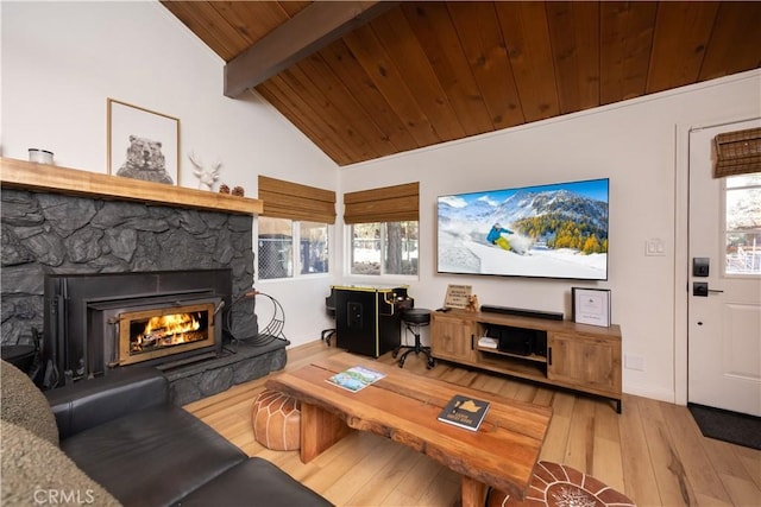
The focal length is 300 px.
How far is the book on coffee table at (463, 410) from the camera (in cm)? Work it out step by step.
Opposite edges: (444, 407), (484, 419)
True size ≈ 18.5 cm
Size in pixels = √((484 - 444)² + (419 - 407)²) = 42 px
Depth = focal length · true size / size in pixels = 300 · 18.5 / 42 = 132.1 cm
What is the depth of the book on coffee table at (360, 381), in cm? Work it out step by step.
Opposite edges: (327, 381), (385, 375)
True size ≈ 32.7 cm
Size in pixels = √((385 - 327)² + (381 - 375)²) = 58 px
Depth = focal length · true size / size in pixels = 300 · 32.7 / 58 = 169.1 cm
